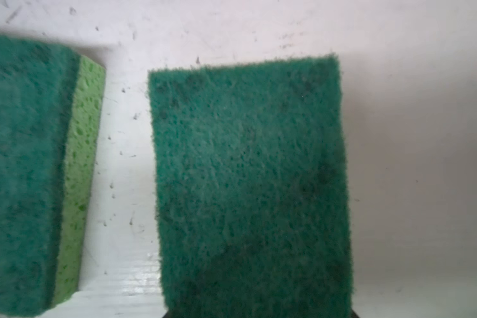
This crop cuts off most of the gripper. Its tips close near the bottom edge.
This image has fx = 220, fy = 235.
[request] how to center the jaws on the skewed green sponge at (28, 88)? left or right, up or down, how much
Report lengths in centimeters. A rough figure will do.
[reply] 10 centimetres to the left and 8 centimetres up, then it's aligned.
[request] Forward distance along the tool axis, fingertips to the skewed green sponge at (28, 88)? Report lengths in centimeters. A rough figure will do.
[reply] About 4 centimetres, forward only.
